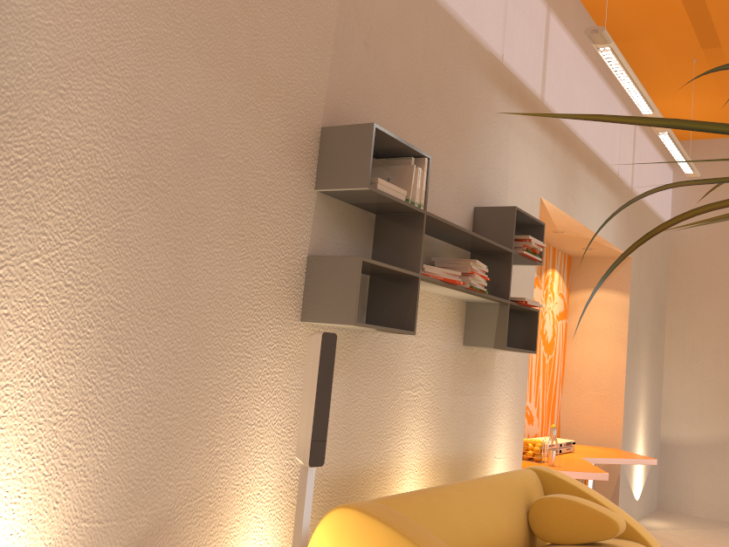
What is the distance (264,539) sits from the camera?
9.49 feet

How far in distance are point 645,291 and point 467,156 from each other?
4516 millimetres

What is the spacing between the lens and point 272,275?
2892 mm

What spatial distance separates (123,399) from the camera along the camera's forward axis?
2.32 m

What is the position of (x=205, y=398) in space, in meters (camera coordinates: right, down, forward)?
(-0.53, 0.42, 2.61)

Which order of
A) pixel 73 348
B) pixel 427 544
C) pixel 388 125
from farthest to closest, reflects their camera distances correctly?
pixel 388 125
pixel 427 544
pixel 73 348

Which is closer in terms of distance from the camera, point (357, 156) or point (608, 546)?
point (357, 156)

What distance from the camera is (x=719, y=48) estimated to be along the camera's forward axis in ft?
21.5

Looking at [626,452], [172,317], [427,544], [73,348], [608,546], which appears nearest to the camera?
[73,348]

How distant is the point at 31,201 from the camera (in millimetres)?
2048

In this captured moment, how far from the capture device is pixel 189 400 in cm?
255

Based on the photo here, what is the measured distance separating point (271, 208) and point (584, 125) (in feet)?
13.1

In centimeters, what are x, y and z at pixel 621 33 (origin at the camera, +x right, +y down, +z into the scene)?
(217, -203, 646)

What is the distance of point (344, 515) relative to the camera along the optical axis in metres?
2.81

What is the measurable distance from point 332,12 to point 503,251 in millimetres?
1678

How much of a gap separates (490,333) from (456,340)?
0.19m

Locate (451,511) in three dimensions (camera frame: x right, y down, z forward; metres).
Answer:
(0.38, 1.03, 3.37)

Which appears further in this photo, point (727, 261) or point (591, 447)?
point (727, 261)

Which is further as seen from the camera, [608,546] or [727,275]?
[727,275]

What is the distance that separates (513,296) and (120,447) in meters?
3.12

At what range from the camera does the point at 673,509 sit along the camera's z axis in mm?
8632

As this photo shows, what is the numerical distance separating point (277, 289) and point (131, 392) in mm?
741

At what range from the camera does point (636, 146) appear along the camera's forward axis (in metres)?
7.58
